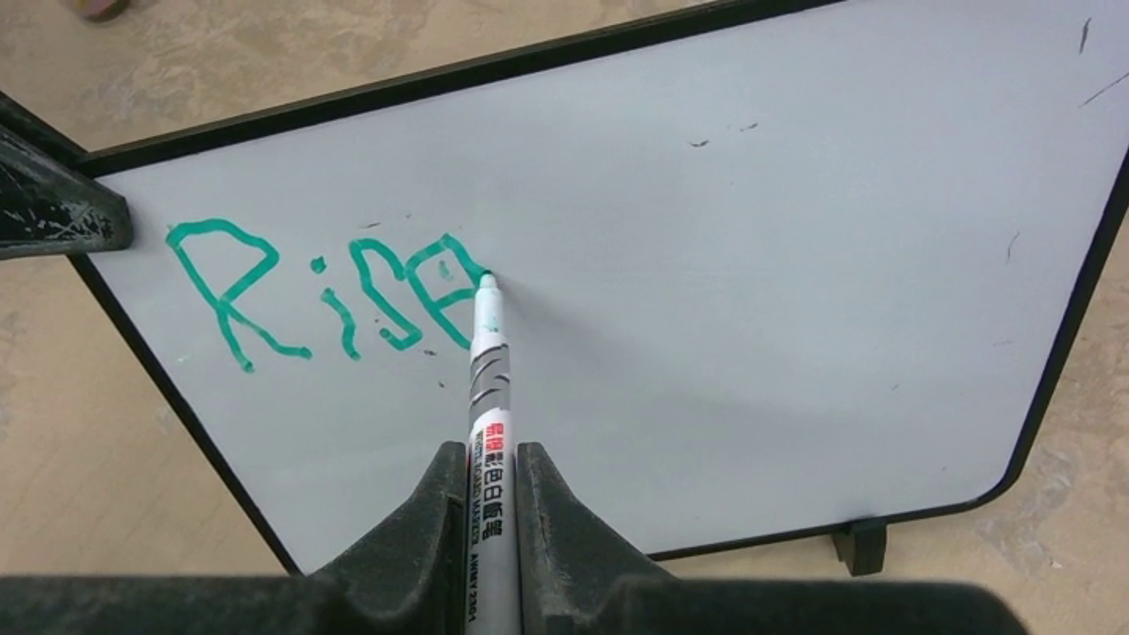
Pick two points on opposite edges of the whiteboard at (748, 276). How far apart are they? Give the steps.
True size ≈ 28.9 cm
Edges: (164, 369), (1098, 222)
Apparent size = √((1098 - 164)² + (369 - 222)²) = 945 px
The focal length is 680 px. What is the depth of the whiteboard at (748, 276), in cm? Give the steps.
Distance = focal length · true size / apparent size = 680 · 28.9 / 945 = 20.8 cm
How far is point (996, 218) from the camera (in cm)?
19.6
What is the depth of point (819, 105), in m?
0.175
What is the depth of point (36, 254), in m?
0.182
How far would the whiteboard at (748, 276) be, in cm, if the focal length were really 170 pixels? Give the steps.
Distance = focal length · true size / apparent size = 170 · 28.9 / 945 = 5.2 cm
